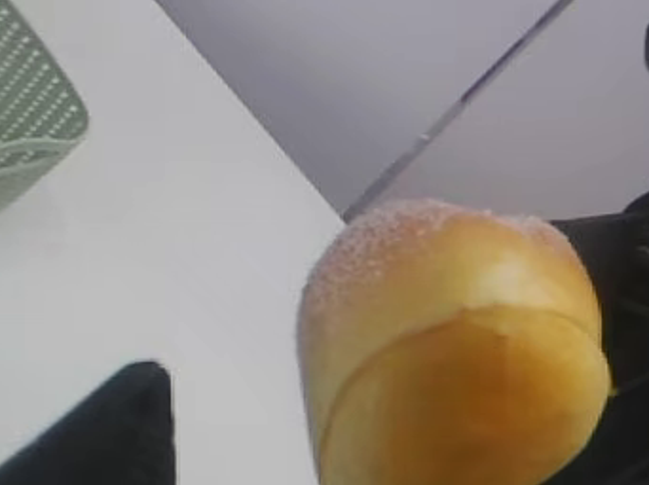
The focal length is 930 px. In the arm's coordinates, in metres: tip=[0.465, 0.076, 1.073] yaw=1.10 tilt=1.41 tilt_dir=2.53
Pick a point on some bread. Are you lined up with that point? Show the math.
Bread: pixel (456, 374)
Spot straight below the gripper: below the picture
Gap right in the picture ≈ 0.011 m
Gap up in the picture ≈ 0.020 m
Picture right, in the arm's axes = (cos(yaw), sin(yaw)) = (cos(1.10), sin(1.10)) = (0.454, 0.891)
Picture up, in the arm's axes = (-sin(yaw), cos(yaw)) = (-0.891, 0.454)
Move = gap right · picture right + gap up · picture up = 0.011 · (0.454, 0.891) + 0.020 · (-0.891, 0.454) = (-0.013, 0.019) m
New position = tip + move = (0.465, 0.076) + (-0.013, 0.019) = (0.452, 0.095) m
Length of the move = √((-0.013)² + 0.019²) = 0.023 m
Lined up (within 0.02 m)? 0.023 ≥ 0.02, so no
